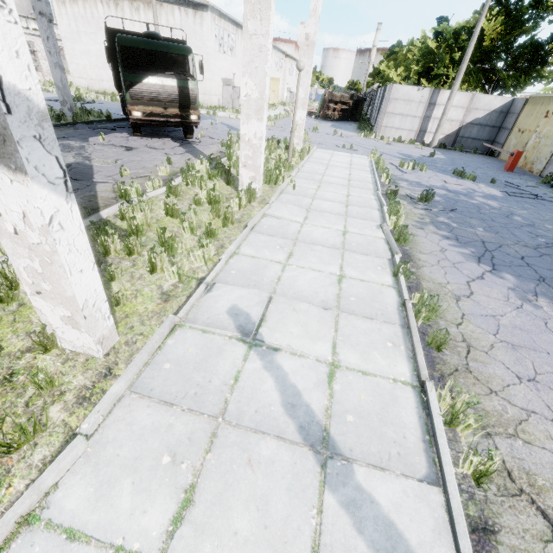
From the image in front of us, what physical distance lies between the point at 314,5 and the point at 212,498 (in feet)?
49.1

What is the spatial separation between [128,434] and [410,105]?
26.4m

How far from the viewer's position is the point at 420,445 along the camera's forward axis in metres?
2.61

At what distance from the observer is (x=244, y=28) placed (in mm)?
5973

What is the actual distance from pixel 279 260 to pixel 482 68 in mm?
26366

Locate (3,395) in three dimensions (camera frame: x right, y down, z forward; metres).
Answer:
(-2.53, 1.10, 2.57)

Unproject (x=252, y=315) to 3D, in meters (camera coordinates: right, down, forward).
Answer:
(-0.32, 0.53, 3.74)

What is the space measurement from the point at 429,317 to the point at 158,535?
3896mm

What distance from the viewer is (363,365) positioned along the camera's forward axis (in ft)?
10.9

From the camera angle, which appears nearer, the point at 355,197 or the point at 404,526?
the point at 404,526

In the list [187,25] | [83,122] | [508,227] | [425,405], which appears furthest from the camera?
[187,25]

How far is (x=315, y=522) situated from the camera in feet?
6.76

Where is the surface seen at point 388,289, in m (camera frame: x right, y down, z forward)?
(1.90, 0.23, 4.70)

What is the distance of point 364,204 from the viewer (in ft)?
27.4

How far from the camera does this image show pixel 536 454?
104 inches

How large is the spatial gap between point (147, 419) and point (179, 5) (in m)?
34.9

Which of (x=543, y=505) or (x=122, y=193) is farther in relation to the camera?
(x=122, y=193)

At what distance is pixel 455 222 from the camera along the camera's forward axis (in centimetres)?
784

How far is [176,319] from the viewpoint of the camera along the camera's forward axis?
3.52 metres

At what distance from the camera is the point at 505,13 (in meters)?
20.0

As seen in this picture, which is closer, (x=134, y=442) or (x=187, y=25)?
(x=134, y=442)

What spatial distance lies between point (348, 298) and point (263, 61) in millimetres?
5668

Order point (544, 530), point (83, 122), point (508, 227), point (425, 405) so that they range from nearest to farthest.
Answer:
point (544, 530) < point (425, 405) < point (508, 227) < point (83, 122)
